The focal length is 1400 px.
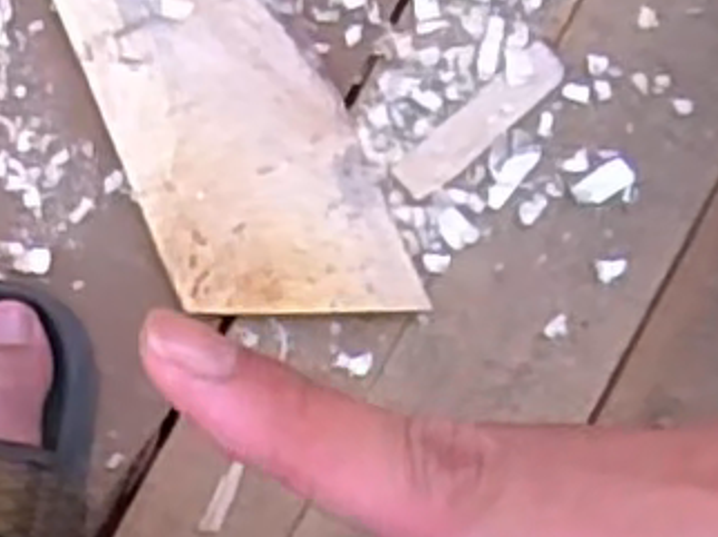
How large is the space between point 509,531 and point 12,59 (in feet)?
1.26

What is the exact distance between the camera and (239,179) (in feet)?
1.74

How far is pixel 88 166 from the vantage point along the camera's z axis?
0.54 metres

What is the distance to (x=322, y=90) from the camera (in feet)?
1.76

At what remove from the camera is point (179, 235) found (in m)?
0.53

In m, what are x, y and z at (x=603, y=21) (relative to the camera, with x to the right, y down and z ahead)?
(0.098, -0.100, 0.584)

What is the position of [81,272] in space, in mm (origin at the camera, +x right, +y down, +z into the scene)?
(-107, 2, 537)

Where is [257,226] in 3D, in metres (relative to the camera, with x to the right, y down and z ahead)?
(-0.038, -0.016, 0.528)

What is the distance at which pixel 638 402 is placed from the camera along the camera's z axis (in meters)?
0.57

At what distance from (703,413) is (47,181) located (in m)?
0.28

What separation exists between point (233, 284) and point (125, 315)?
46 millimetres

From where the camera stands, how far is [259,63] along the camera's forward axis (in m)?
0.53

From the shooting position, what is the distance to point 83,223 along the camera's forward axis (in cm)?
53.7

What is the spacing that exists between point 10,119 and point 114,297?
0.08 metres

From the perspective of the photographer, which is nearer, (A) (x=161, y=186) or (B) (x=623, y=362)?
(A) (x=161, y=186)

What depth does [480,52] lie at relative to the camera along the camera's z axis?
1.877ft

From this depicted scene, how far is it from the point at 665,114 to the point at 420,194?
10.7 cm

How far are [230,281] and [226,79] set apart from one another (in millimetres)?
76

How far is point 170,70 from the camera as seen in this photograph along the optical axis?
526 mm
